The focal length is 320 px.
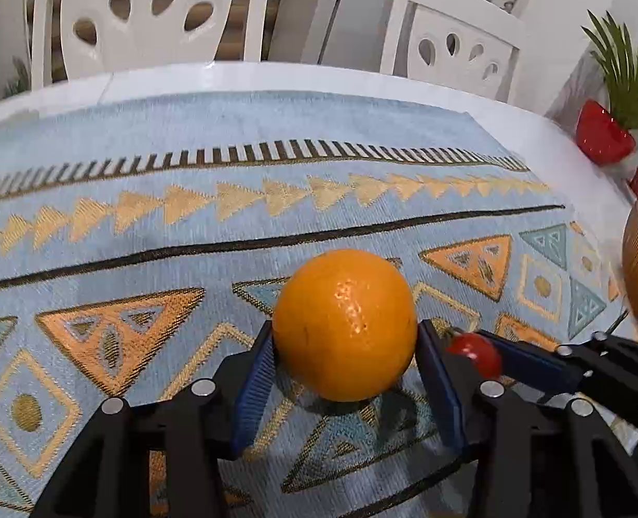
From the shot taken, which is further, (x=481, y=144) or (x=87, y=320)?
(x=481, y=144)

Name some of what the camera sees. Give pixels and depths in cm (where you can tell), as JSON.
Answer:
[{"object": "patterned blue cloth", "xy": [138, 238], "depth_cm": 13.5}, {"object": "orange", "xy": [346, 326], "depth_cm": 9.3}, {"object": "green plant", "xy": [629, 87]}]

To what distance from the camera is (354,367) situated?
0.308 ft

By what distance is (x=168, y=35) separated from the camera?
1.089 feet

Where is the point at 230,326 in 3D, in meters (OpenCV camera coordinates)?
(-0.037, 0.028, 0.128)

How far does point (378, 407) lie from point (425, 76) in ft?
1.788

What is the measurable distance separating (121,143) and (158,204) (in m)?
0.084

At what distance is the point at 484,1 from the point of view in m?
0.384

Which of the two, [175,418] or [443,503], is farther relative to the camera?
[443,503]

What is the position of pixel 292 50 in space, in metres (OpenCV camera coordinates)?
(-0.107, -0.719, 0.938)

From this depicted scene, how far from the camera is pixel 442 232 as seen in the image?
184 millimetres

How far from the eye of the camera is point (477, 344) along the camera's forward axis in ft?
0.401

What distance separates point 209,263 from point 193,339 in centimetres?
3.6

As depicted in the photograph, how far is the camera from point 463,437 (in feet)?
0.208

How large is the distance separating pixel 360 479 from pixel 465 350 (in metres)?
0.069

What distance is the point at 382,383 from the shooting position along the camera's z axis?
0.101 m

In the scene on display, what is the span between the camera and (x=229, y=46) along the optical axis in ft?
4.079
